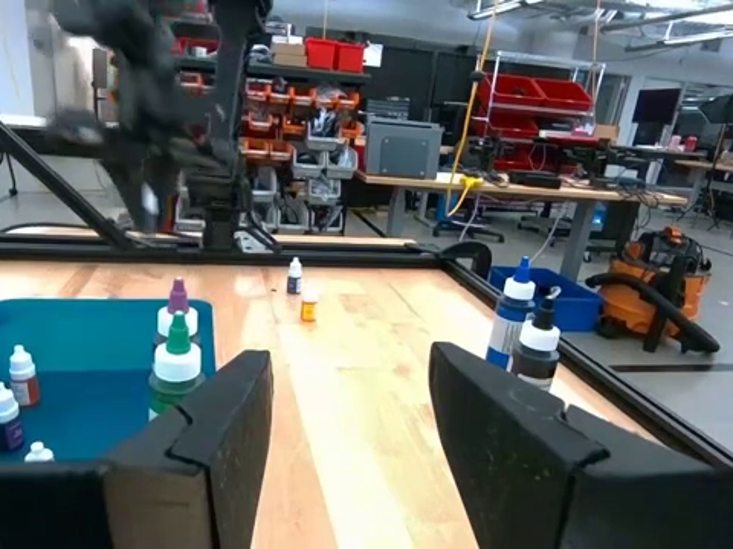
Identify which of the green cap near <177, 337> and the bottle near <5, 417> is closer to the gripper's fingertips. -> The green cap.
When the green cap near <177, 337> is moved to the black cap near <544, 311>, does it go right or left in the photo? -> Right.
For moving the black cap near <544, 311> to the bottle, state the direction in the image: up or down. -> Down.
